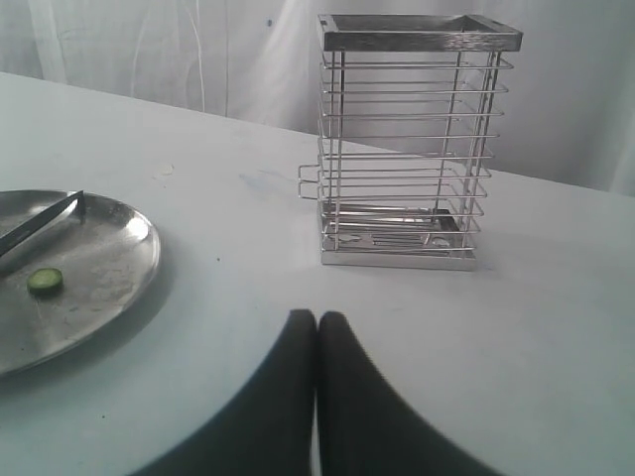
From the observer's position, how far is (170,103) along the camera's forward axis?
0.884m

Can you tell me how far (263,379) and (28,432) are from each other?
288 millimetres

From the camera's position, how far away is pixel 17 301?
0.391m

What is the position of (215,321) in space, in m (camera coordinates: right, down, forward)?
(-0.078, 0.081, 0.381)

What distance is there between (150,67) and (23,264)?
1.726ft

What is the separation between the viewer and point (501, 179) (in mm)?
622

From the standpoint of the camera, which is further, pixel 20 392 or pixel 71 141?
pixel 71 141

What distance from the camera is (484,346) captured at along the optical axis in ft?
1.194

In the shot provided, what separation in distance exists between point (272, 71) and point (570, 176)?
1.522 ft

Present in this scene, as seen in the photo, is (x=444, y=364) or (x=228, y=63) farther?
(x=228, y=63)

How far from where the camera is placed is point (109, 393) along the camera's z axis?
32.2cm

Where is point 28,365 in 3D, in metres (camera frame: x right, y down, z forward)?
(-0.189, 0.097, 0.324)

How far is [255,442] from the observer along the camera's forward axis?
0.065 meters

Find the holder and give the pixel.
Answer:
(407,149)

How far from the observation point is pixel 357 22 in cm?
39.6

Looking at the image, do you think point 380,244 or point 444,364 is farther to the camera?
point 380,244

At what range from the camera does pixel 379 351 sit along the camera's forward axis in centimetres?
35.7

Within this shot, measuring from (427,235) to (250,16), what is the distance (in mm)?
466
